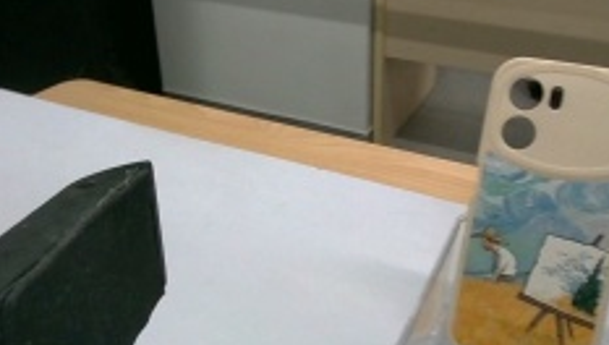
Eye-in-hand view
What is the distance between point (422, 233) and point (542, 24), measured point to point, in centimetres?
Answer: 112 centimetres.
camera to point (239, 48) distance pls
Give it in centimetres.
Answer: 181 centimetres.
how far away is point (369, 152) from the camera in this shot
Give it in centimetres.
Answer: 57 centimetres.
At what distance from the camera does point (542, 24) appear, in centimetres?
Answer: 133 centimetres.
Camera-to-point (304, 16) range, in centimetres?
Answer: 163 centimetres.
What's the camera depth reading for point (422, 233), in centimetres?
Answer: 42 centimetres.
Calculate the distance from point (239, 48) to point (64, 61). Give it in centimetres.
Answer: 50 centimetres.
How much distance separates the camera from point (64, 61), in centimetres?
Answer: 169 centimetres.
